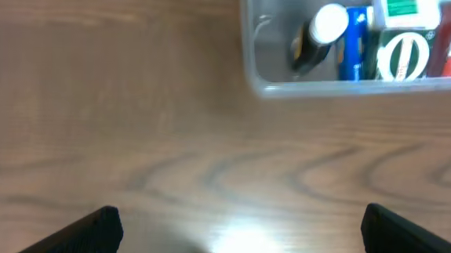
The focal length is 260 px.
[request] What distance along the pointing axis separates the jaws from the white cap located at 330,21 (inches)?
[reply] about 6.9 in
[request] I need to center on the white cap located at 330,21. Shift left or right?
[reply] right
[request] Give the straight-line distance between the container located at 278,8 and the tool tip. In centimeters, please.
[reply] about 32.7 cm
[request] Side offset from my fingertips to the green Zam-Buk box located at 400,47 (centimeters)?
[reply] right: 17.8 cm
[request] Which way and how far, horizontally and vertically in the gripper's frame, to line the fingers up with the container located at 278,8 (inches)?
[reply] right: 2.3 in and up: 2.7 in
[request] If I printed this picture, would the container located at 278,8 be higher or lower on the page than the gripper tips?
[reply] higher
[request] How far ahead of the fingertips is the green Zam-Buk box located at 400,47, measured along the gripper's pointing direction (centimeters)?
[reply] about 21.3 cm
